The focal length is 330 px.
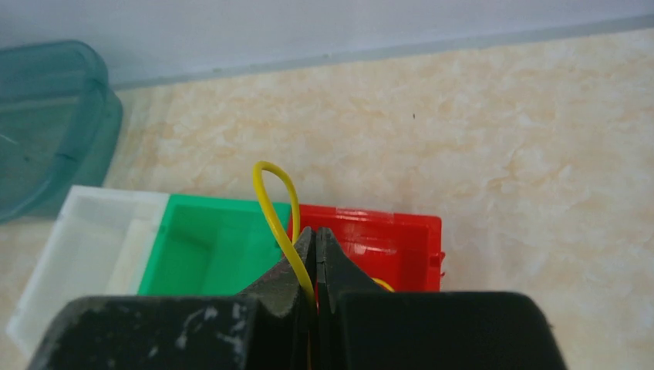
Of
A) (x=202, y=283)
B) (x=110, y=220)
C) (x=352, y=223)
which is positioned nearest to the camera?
(x=352, y=223)

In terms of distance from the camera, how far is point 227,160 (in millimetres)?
408

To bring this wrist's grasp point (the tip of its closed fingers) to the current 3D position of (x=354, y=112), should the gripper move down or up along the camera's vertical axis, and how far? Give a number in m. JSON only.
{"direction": "up", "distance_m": 0.110}

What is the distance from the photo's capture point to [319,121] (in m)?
0.401

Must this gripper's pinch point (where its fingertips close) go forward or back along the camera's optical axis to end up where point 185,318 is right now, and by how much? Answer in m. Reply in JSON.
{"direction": "back", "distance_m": 0.117}

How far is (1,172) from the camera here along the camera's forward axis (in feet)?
1.589

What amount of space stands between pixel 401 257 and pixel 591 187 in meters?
0.188

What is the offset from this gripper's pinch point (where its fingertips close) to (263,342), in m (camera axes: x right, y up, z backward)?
(-0.003, 0.003, 0.111)

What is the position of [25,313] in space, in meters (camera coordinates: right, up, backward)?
(-0.271, -0.113, -0.296)

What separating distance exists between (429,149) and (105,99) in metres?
0.390

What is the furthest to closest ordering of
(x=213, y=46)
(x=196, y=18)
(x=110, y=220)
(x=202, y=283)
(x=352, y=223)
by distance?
(x=213, y=46)
(x=196, y=18)
(x=110, y=220)
(x=202, y=283)
(x=352, y=223)

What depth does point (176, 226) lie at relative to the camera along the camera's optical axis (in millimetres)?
303

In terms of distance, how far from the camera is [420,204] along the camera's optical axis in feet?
1.103

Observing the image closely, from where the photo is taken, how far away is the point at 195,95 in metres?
0.462

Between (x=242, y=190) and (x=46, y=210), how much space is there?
8.95 inches

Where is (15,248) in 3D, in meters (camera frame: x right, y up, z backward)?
(-0.403, -0.079, -0.425)

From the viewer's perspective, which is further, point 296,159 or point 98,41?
point 98,41

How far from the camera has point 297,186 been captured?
1.226ft

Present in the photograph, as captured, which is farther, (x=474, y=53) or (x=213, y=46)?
(x=213, y=46)

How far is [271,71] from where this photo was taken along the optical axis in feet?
1.479

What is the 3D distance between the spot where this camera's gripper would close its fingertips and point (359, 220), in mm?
118

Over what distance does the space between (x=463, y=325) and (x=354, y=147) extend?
13.83 inches

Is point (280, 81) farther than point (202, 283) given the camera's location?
Yes

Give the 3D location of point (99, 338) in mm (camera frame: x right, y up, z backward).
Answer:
(-21, -14, -30)

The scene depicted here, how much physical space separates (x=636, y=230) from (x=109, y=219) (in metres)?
0.520

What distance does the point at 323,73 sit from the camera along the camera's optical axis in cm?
43.0

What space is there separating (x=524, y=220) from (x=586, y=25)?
254mm
